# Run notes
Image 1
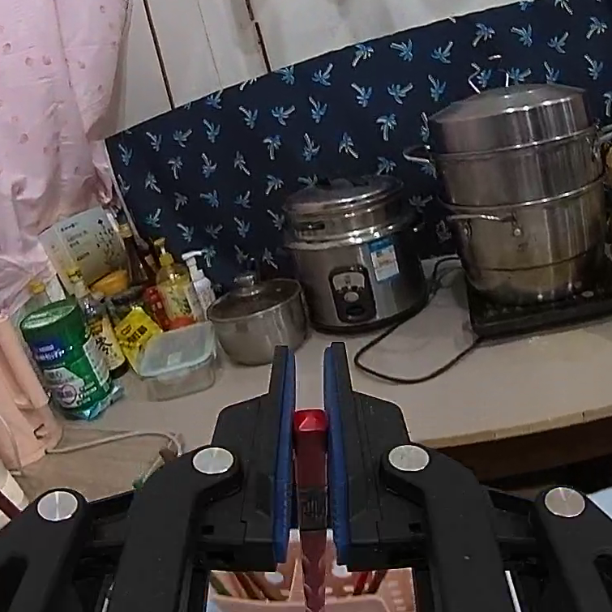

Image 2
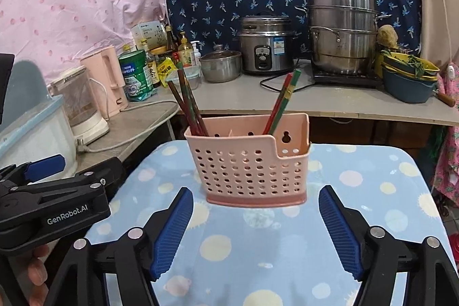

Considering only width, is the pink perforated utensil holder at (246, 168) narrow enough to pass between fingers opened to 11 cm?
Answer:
no
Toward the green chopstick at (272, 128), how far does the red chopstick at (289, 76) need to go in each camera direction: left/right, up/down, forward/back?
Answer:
left: 2.4 cm / down: 7.6 cm / forward: 2.9 cm
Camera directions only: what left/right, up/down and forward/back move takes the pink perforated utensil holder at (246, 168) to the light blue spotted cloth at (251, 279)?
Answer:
right: 0.9 cm / down: 14.9 cm / back: 7.5 cm
